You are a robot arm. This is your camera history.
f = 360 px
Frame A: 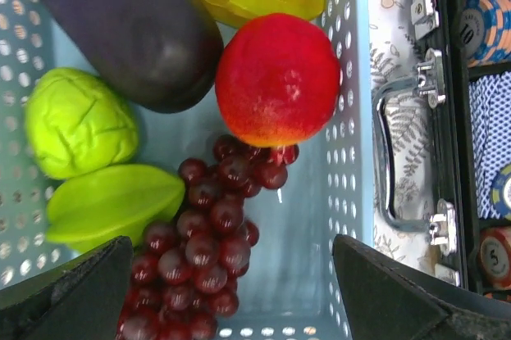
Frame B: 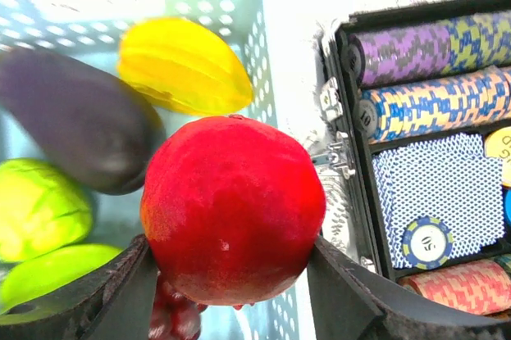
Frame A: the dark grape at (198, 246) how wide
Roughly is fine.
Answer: It's about 2 cm across.
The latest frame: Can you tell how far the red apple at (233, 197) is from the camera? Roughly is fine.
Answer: Around 11 cm.
